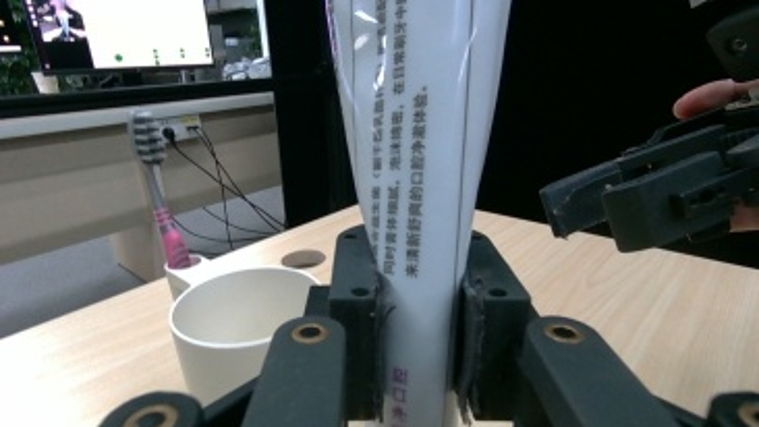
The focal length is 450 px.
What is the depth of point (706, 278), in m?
0.427
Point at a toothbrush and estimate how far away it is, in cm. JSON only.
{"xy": [148, 146], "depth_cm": 23.4}
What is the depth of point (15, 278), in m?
1.773
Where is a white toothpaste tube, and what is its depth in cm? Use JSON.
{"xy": [417, 30], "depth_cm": 6.3}
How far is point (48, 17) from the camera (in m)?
1.242
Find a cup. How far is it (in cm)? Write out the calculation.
Position in the image: (229, 314)
Opposite edges: (184, 380), (267, 268)
Size in pixels = √((267 - 184)² + (380 - 268)²) = 139 px
True size ≈ 7.3 cm
Depth = focal length × true size / size in pixels = 450 × 7.3 / 139 = 23.6 cm
